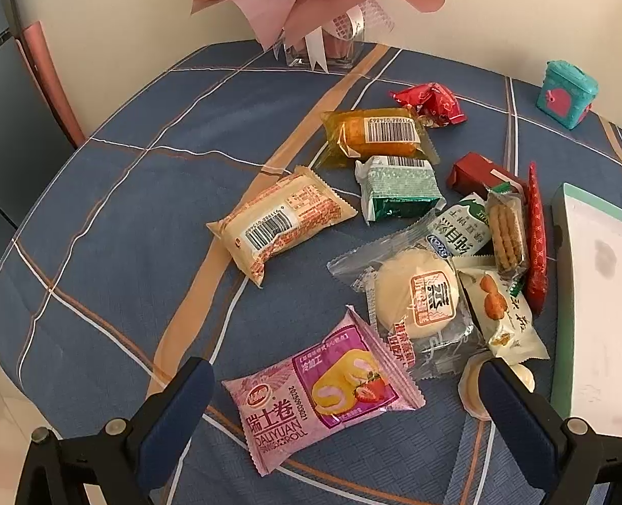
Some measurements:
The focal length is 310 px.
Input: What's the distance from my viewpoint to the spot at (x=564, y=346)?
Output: The depth is 15.9 centimeters.
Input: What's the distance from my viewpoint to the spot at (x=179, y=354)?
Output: The depth is 20.7 centimeters.
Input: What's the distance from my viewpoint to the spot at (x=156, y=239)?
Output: The depth is 27.0 centimeters.
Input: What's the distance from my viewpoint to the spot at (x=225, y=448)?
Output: The depth is 16.8 centimeters.
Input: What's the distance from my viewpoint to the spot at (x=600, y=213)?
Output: The depth is 21.6 centimeters.
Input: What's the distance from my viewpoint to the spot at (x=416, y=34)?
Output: The depth is 43.0 centimeters.
